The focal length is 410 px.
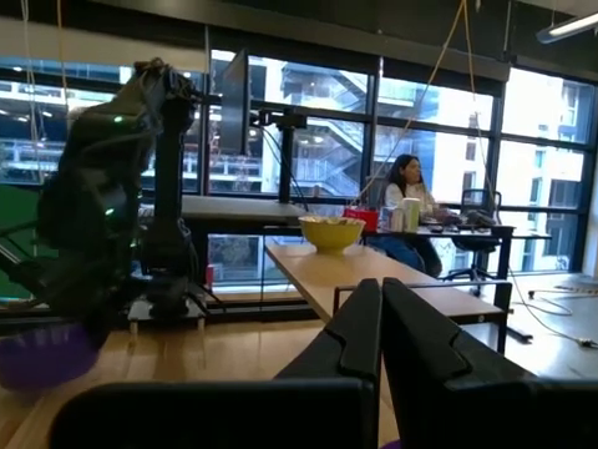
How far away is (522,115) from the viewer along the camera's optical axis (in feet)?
12.313

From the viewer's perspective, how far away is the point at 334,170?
3.454 meters

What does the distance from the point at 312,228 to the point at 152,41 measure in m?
2.870

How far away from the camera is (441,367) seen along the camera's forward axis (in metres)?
0.059

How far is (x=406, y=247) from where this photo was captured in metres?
2.677

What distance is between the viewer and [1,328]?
67.3 cm

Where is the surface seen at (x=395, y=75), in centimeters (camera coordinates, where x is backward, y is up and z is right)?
(-341.5, 128.1, 83.5)

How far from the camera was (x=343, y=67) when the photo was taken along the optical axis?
331.3 cm

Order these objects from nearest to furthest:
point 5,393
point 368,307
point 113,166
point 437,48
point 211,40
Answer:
point 368,307 < point 113,166 < point 5,393 < point 211,40 < point 437,48

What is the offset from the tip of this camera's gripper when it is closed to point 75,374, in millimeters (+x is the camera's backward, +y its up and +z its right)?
(-439, -172, -304)

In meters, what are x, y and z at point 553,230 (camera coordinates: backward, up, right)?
(-4.001, -0.060, 2.694)

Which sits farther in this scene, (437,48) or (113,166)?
(437,48)

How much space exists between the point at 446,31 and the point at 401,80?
0.555 m

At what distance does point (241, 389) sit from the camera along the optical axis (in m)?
0.036

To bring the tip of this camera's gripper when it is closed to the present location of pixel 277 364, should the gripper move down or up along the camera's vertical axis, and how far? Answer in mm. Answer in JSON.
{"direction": "down", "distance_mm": 187}

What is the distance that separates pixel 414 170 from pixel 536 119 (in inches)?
68.84

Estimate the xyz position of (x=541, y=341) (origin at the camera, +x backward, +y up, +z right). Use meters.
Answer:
(-2.598, -0.800, 1.660)

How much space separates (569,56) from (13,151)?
4759 mm

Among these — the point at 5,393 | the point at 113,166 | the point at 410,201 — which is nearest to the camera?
the point at 113,166

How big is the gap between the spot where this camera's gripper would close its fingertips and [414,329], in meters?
0.034

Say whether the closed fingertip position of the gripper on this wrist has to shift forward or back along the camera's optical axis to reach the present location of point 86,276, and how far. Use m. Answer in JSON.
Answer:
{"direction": "forward", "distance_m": 0.343}

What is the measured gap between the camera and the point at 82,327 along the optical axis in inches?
20.59

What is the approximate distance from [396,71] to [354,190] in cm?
107.8

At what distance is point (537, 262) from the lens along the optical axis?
4.019 meters

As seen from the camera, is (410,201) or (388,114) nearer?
(410,201)
